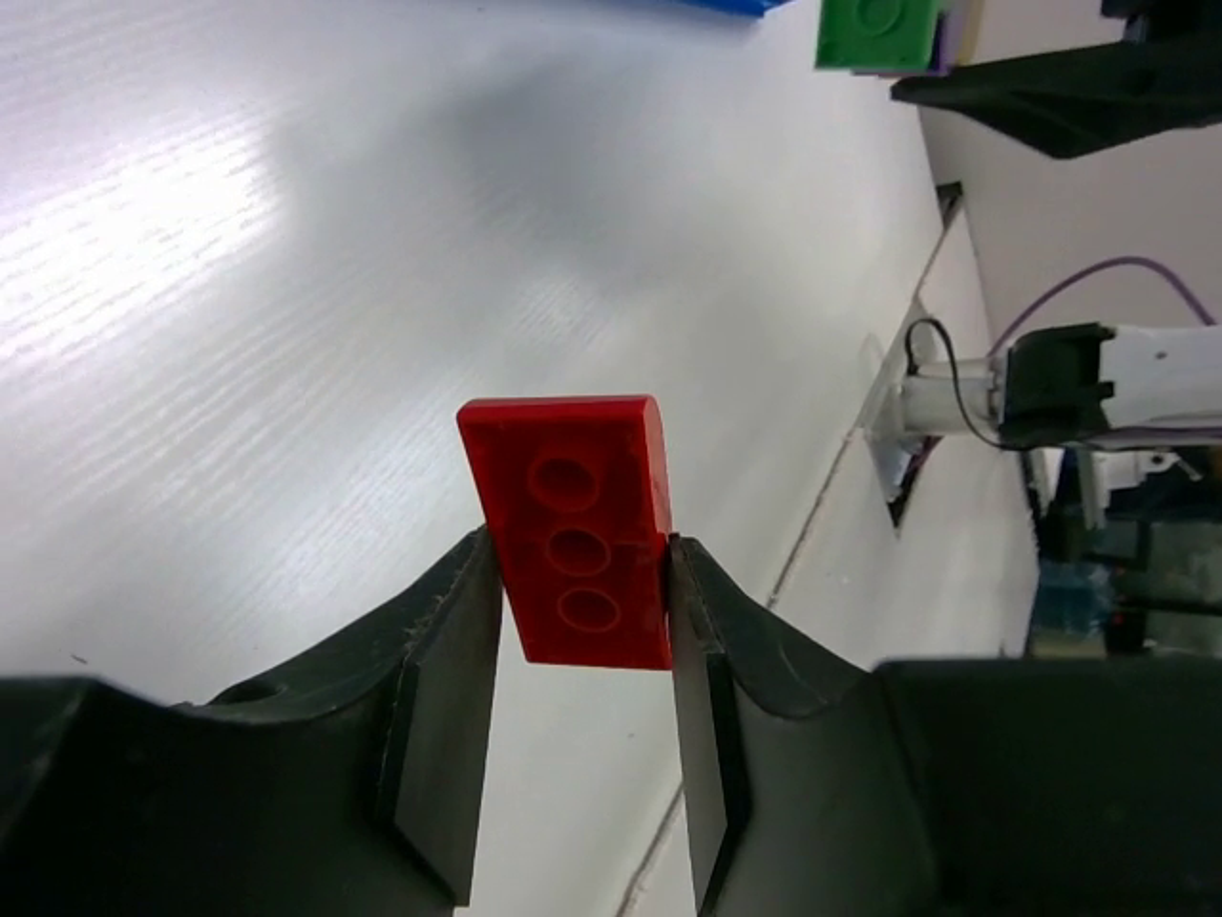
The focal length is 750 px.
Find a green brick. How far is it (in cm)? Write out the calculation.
Position in the image: (863, 33)
Edge pixels: (820, 35), (934, 35)
Size in the image = 934 - 820 = 114 px
True size ~ 3.1 cm
Depth = focal length * true size / size in the image = 750 * 3.1 / 114 = 20.4 cm
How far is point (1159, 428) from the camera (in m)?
0.533
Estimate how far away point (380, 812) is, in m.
0.071
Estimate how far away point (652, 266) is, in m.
0.395
